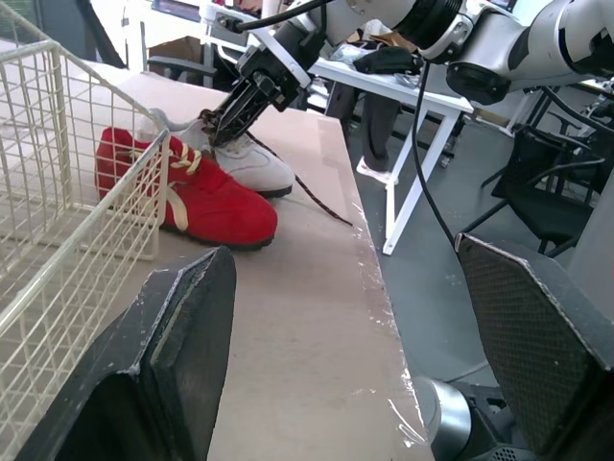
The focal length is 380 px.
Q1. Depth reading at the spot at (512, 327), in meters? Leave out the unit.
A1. 0.074

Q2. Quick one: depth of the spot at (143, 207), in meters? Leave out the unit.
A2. 0.266

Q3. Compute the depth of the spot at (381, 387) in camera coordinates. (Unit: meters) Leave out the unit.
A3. 0.248

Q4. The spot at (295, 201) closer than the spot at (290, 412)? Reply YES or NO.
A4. NO

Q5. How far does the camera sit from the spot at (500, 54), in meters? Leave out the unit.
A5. 0.349

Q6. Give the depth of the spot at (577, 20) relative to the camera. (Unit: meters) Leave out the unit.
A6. 0.284

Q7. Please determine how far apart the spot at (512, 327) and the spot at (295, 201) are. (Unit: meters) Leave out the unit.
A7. 0.357

